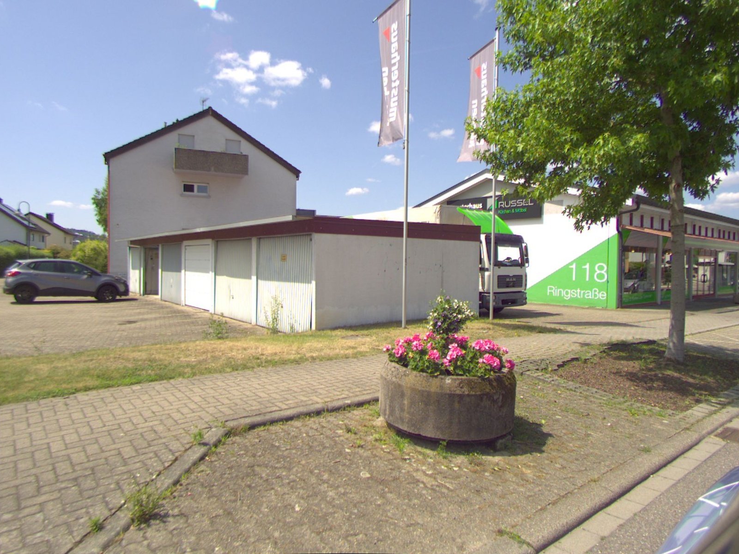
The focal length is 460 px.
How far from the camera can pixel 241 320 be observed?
12.0m

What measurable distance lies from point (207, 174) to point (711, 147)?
84.2 ft

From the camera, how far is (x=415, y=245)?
11.2 metres

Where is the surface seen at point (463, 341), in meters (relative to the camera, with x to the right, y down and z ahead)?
(1.68, 1.12, 8.31)

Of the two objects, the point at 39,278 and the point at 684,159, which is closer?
the point at 684,159

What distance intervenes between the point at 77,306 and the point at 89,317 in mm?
3455

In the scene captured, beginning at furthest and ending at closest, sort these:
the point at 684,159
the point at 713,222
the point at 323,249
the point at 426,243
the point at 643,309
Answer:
1. the point at 713,222
2. the point at 643,309
3. the point at 426,243
4. the point at 323,249
5. the point at 684,159

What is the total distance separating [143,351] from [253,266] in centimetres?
515

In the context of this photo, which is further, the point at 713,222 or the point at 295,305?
the point at 713,222

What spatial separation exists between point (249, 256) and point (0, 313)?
24.2 feet

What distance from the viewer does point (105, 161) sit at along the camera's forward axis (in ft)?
83.4

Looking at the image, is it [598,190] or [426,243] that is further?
[426,243]

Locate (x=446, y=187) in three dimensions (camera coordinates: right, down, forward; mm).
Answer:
(4083, -4578, 24660)

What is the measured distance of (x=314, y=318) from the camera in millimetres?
9377

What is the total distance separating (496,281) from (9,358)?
1182 centimetres

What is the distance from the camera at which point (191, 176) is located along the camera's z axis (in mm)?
27096

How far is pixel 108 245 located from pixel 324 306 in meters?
21.5

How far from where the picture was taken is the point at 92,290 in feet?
55.0

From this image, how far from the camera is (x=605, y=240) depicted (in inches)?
752

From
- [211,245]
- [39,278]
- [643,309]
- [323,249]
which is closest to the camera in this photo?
[323,249]

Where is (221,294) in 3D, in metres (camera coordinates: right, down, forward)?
(-4.32, 0.48, 13.13)

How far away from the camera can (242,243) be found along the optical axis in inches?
476

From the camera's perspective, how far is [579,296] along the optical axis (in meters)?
20.0
